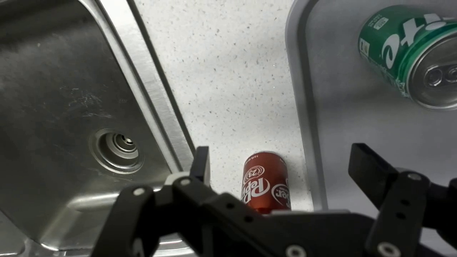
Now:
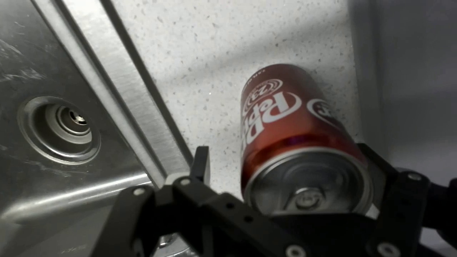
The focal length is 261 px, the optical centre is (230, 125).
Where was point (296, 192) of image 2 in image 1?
hidden
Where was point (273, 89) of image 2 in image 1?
[259, 174]
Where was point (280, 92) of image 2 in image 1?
[261, 178]
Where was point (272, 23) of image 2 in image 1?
[264, 132]
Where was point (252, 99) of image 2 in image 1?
[249, 176]
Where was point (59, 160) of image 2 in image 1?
[112, 170]
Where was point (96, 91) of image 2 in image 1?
[162, 151]
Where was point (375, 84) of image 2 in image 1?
[316, 169]
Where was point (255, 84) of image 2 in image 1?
[251, 165]
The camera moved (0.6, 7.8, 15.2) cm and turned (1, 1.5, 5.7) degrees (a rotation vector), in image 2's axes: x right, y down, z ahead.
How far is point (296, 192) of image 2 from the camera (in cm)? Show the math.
Match in image 1: hidden, so can't triangulate
Depth ~ 12.2 cm
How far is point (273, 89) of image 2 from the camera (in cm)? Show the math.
Match in image 1: (259, 174)
Lens distortion: small
Without the rotation = (259, 174) rotated by (-1, -1.5, -5.7) degrees = (257, 176)
Disparity in y = 176 - 89 = 87 px
Pixels from centre = 176 - 125 = 51 px
Depth = (focal length * move down - pixels from centre * move ahead) / disparity = (261 * 7.8 - 51 * 15.2) / 87 = (2035.8 - 775.2) / 87 = 1260.6 / 87 = 14.5 cm
